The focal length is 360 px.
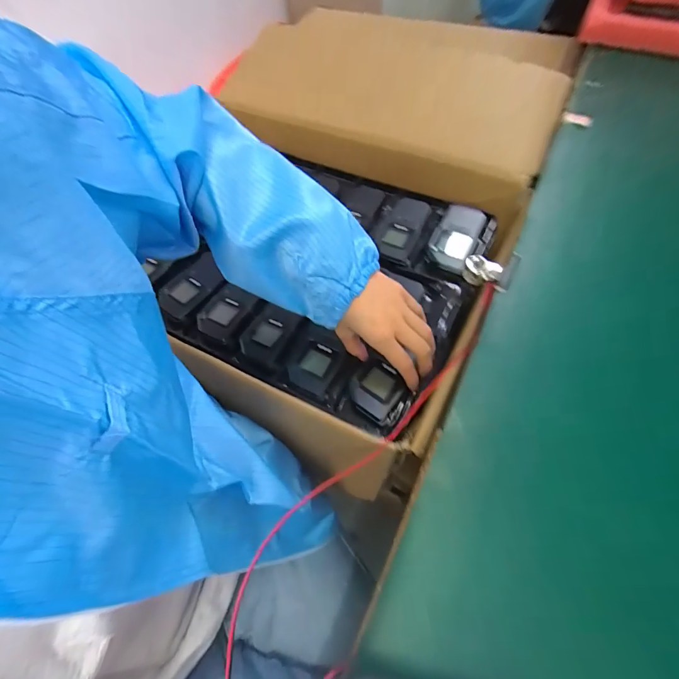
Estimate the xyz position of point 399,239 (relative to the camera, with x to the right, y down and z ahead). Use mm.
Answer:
(82, -138, 498)

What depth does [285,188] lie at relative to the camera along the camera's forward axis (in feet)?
1.058

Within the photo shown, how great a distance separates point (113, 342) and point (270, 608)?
322 millimetres

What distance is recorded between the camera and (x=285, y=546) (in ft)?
1.250

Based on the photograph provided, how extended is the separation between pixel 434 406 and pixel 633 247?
1.065ft

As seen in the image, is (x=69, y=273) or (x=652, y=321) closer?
(x=69, y=273)

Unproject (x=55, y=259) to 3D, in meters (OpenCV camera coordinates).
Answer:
(-0.134, -0.038, 0.171)

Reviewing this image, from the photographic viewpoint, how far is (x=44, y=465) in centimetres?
17.1

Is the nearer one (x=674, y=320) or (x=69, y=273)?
(x=69, y=273)

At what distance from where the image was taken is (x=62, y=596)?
0.545 feet

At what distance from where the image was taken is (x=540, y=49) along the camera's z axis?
581 mm

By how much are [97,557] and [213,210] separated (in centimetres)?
26.1

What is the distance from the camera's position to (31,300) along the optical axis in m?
0.166

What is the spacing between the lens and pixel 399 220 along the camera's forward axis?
52.0 centimetres

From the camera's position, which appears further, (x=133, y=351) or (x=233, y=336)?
(x=233, y=336)

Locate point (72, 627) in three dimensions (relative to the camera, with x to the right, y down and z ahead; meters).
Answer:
(-0.149, 0.161, 0.204)

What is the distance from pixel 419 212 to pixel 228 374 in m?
0.342

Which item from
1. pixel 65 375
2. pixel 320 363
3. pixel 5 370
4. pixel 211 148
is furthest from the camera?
pixel 320 363

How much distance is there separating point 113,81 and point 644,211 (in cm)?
55.3

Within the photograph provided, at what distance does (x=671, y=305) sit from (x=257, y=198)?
478mm

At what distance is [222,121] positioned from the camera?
33.5 cm

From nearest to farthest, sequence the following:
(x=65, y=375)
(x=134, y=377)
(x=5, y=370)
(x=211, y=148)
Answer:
(x=5, y=370), (x=65, y=375), (x=134, y=377), (x=211, y=148)

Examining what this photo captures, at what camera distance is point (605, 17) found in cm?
48.3
